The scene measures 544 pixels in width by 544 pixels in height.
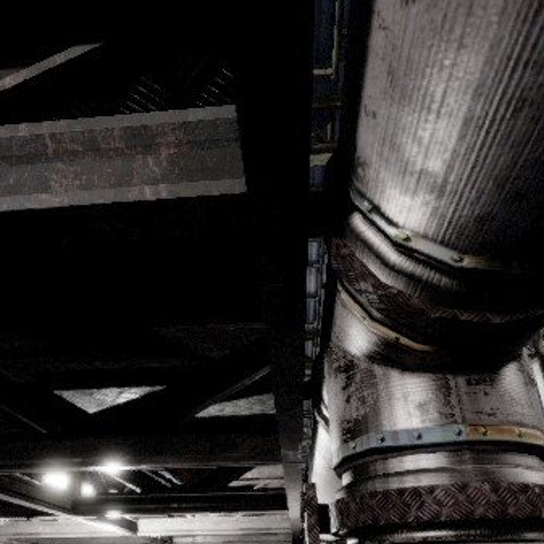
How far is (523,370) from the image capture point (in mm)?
1170

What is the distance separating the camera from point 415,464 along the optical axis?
1.04m

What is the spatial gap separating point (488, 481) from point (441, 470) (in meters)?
0.09

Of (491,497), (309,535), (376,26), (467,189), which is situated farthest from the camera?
(309,535)

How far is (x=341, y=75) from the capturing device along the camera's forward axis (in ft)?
25.1

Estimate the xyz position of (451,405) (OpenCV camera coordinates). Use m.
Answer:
(0.37, 0.28, 1.06)

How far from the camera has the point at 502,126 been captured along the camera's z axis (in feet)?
1.91

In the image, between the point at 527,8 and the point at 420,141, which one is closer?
the point at 527,8

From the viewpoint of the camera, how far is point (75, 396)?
3.93 metres

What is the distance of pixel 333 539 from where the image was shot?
4.94 meters

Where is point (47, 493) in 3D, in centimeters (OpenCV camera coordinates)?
(-182, 180, 389)

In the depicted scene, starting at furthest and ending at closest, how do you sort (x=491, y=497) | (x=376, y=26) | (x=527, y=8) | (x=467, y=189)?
(x=491, y=497) → (x=467, y=189) → (x=376, y=26) → (x=527, y=8)

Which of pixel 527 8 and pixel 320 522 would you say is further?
pixel 320 522

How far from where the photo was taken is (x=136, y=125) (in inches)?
37.4

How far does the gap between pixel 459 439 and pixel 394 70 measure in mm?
726

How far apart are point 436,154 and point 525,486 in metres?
0.69

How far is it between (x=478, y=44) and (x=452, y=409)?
2.44 ft

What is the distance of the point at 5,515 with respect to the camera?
14.0ft

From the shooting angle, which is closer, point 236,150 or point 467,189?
point 467,189

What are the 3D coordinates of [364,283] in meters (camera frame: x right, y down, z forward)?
(0.16, 0.03, 0.93)

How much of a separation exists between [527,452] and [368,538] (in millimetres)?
373

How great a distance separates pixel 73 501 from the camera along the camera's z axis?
4340mm

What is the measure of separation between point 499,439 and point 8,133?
3.64 ft
